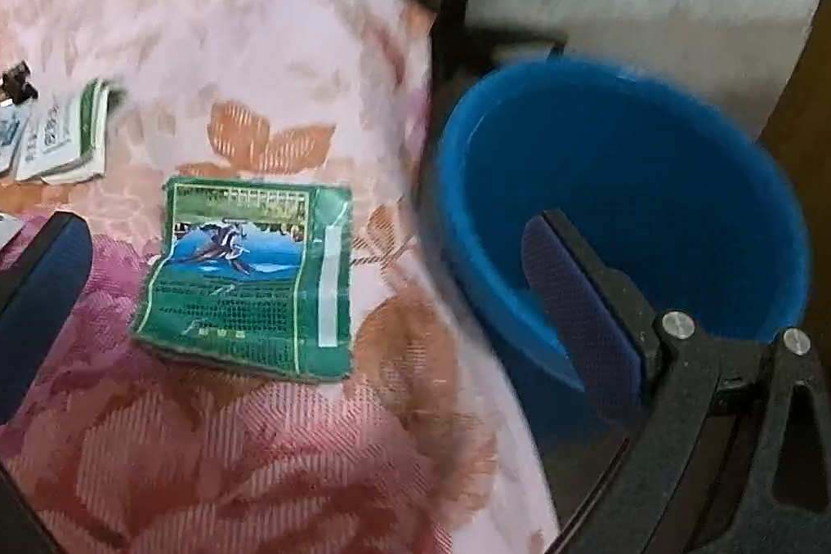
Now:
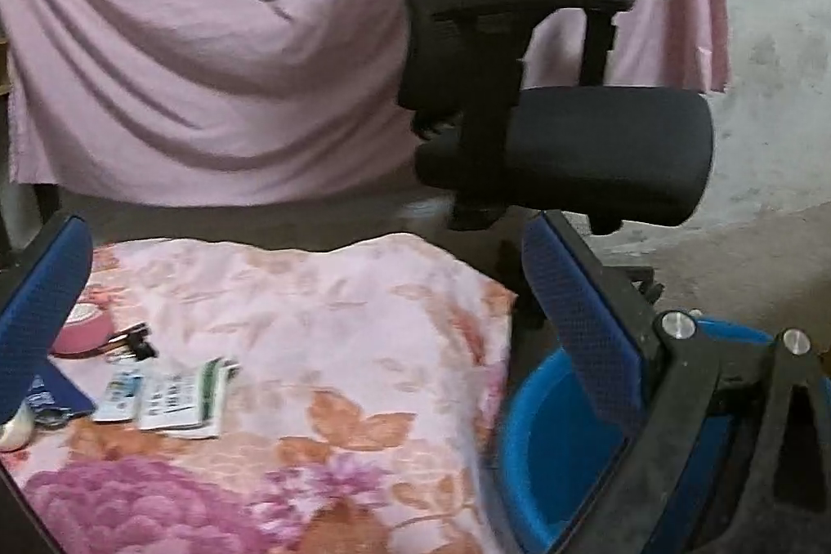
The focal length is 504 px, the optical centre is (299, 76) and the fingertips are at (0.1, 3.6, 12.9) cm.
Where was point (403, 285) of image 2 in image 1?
out of view
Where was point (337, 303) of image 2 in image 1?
[234, 8]
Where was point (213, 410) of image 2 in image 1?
[95, 140]
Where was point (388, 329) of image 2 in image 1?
[295, 32]
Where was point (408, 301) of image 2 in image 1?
[317, 5]
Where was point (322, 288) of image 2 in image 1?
out of view
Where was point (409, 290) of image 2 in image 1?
out of view
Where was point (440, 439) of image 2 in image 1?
[369, 158]
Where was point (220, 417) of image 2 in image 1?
[103, 148]
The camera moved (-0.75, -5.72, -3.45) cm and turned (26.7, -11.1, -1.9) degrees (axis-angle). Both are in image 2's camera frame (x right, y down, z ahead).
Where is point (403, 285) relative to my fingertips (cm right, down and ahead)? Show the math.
In image 1: out of view, so can't triangulate
Depth by eye ≈ 32.1 cm
Right of the camera ≈ 7.2 cm
Down from the camera ≈ 14.4 cm
From the fingertips = (right, down, depth) - fingertips = (7.2, 14.4, 32.1) - (0.1, 3.6, 12.9) = (7.1, 10.8, 19.2) cm
If I closed now, would that point be between the fingertips? no
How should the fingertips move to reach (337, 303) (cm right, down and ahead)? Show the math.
In image 1: (234, 8)
Lens distortion: too large to triangulate
Depth by eye ≈ 31.6 cm
Right of the camera ≈ 2.5 cm
Down from the camera ≈ 15.4 cm
From the fingertips = (right, down, depth) - fingertips = (2.5, 15.4, 31.6) - (0.1, 3.6, 12.9) = (2.4, 11.8, 18.7) cm
If I closed now, would that point be between the fingertips? no
